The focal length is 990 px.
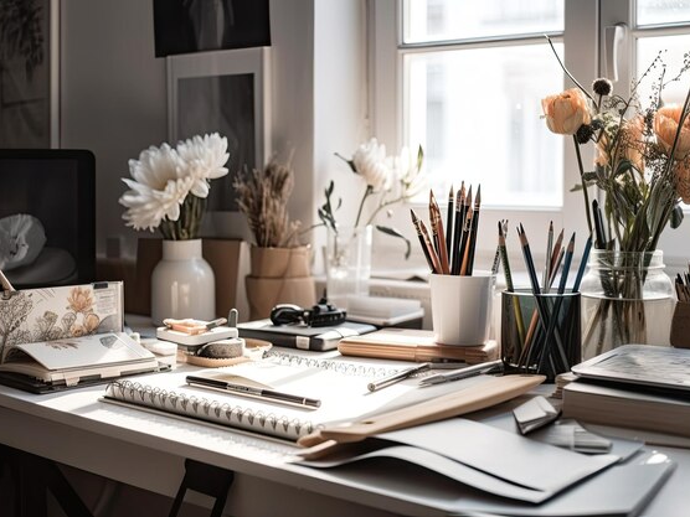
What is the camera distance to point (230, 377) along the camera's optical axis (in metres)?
1.37

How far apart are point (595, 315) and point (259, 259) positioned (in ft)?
2.51

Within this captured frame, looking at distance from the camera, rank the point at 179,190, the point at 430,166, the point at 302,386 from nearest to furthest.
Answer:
the point at 302,386 < the point at 179,190 < the point at 430,166

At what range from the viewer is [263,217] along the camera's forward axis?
200cm

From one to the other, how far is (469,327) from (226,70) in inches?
37.6

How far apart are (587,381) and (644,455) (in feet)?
0.61

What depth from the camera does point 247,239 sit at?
2212 mm

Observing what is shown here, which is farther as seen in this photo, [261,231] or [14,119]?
[14,119]

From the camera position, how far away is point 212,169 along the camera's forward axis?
1.88m

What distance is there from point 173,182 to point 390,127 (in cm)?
58

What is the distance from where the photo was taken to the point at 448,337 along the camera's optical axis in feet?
5.13

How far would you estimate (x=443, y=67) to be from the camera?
84.9 inches

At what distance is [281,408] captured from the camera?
126cm

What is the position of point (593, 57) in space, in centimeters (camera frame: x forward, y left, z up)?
(190, -48, 39)

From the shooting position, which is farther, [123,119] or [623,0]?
[123,119]

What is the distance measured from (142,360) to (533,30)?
1059mm

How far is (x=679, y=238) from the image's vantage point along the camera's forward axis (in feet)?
6.06

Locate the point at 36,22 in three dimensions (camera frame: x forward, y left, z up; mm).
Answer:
(2498, 775, 592)

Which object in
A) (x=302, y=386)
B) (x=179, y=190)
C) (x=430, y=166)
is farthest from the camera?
(x=430, y=166)

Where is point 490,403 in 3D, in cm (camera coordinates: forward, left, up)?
(122, -18, -18)

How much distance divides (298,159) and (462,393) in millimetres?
1006

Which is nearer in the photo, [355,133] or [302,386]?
[302,386]

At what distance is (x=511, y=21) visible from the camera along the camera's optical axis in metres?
2.03
